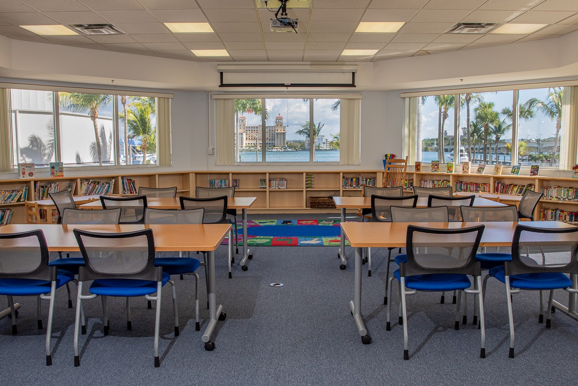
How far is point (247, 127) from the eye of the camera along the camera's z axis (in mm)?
10740

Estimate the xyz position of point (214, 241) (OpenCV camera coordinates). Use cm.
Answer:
(-60, 39, 340)

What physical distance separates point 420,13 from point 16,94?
25.6ft

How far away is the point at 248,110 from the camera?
1069 cm

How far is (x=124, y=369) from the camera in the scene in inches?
119

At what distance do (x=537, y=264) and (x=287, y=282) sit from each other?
265 cm

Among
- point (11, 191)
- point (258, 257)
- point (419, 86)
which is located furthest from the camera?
point (419, 86)

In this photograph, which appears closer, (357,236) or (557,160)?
(357,236)

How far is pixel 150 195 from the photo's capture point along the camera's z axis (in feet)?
21.3

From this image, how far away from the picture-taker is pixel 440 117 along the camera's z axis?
1003 centimetres

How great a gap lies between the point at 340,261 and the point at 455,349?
267 centimetres

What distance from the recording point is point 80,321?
146 inches

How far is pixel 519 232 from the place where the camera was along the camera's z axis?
10.1 ft

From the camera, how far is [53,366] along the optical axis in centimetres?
309

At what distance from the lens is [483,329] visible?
3.14 metres

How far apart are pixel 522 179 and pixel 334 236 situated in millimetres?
4286

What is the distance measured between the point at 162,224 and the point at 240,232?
3.66 meters

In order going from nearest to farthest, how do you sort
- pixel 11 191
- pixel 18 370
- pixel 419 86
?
pixel 18 370 < pixel 11 191 < pixel 419 86

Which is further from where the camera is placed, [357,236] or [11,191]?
[11,191]

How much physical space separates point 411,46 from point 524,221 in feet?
14.7

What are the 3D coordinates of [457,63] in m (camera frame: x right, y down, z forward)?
(3.39, -2.60, 8.42)

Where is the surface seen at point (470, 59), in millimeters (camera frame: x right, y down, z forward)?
(3580, -2629, 8264)

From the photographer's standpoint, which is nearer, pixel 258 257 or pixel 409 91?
pixel 258 257
